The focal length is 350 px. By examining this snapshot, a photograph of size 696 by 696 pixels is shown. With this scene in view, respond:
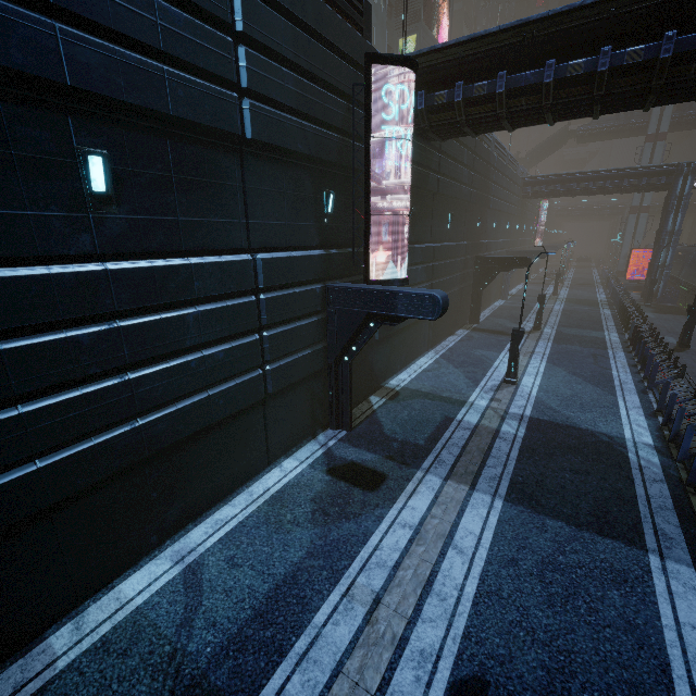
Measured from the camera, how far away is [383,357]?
15.2m

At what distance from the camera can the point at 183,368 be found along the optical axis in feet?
23.0

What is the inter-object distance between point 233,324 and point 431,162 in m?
12.8

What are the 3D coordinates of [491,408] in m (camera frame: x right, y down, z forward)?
(5.46, 2.31, 13.30)

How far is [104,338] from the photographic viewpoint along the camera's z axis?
573 centimetres

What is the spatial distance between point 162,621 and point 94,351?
4768 millimetres

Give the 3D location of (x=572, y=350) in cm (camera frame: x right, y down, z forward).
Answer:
(1285, 16, 1991)

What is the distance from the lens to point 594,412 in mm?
12945

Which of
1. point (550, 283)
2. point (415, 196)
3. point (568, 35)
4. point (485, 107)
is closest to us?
point (568, 35)

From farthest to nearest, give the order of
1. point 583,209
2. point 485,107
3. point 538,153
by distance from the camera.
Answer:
1. point 583,209
2. point 538,153
3. point 485,107

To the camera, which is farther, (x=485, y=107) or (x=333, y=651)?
(x=485, y=107)

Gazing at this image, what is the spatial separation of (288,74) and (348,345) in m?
6.98

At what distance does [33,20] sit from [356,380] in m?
11.4

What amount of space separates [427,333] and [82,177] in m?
16.8

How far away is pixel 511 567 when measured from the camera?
6945 millimetres

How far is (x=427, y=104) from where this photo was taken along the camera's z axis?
488 inches

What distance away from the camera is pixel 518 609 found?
6.16 m

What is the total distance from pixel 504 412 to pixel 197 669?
37.7ft

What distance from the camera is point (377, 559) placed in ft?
23.4

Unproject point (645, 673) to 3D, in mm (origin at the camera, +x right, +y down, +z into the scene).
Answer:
(4477, 4903, 5238)

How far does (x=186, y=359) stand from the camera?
7.05m

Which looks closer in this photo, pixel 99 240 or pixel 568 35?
pixel 99 240

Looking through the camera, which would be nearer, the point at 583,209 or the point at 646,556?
the point at 646,556
